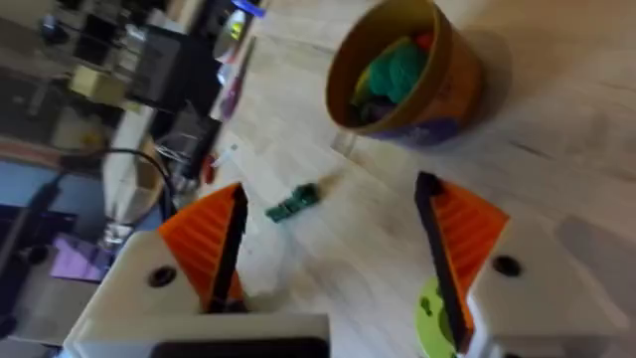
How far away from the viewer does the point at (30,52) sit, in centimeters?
399.2 centimeters
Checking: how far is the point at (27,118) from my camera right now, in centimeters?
375.4 centimeters
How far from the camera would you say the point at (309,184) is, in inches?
20.6 inches
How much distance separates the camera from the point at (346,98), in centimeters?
40.2 centimeters
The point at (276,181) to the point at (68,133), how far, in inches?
167.4 inches
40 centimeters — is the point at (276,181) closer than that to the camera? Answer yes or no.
no
